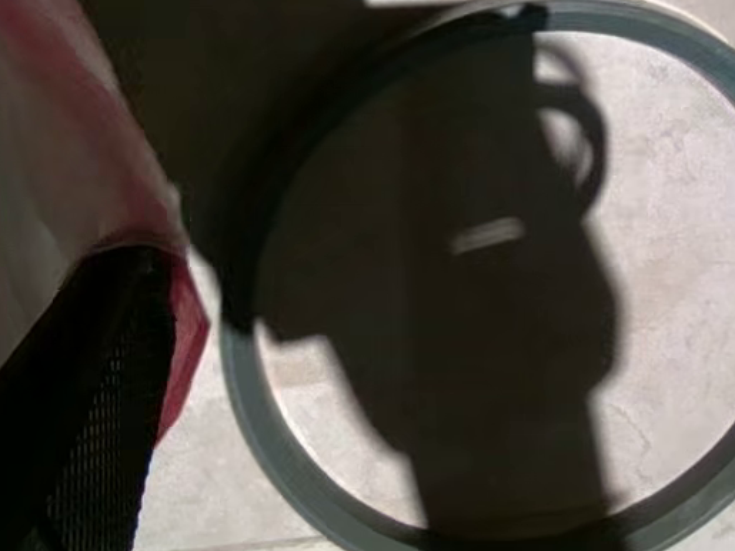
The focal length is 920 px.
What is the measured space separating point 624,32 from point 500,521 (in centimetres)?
22.3

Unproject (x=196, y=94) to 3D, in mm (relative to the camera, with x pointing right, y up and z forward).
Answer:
(-61, 65, 341)

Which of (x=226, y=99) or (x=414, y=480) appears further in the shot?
(x=414, y=480)

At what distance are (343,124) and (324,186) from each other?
0.025 m

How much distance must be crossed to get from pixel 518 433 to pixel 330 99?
169 millimetres

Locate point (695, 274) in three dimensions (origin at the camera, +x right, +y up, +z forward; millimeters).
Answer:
(140, 0, 382)

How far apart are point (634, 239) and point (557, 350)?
0.190 feet

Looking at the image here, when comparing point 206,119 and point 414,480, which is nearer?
point 206,119

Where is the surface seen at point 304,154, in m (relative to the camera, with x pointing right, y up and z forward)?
(-0.023, 0.045, 0.349)

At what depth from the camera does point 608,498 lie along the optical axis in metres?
0.420

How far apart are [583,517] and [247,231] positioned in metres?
0.205

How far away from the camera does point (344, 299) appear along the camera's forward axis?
1.229 feet

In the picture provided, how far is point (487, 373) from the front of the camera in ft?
1.285

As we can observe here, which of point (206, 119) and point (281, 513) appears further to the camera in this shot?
point (281, 513)

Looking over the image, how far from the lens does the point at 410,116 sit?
34.9cm

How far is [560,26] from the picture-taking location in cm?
33.9

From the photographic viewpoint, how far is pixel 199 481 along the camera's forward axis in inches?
15.73

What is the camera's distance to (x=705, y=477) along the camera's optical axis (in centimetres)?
41.1

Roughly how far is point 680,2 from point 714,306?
131mm

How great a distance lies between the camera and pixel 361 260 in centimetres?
36.9

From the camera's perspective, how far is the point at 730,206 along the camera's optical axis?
0.371m
